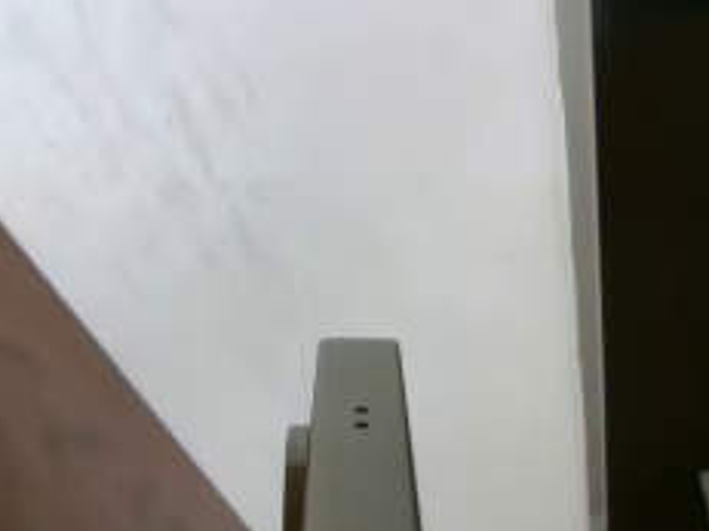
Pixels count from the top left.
Q1. How much farther off is the surface at x=164, y=446 than the surface at x=127, y=105?
A1. 0.279 meters.

Q2. How much farther off is the surface at x=587, y=265 than the surface at x=274, y=32?
A2. 0.189 meters.

Q3. How far away does the surface at x=124, y=7 sit from the point where this was shot?
A3. 0.520 meters.

Q4. Give me the range from the camera to the surface at x=578, y=59.
A4. 0.573 meters.

Q5. Distance of the surface at x=587, y=265 relative to the surface at x=127, y=105?
A5. 0.348 meters.

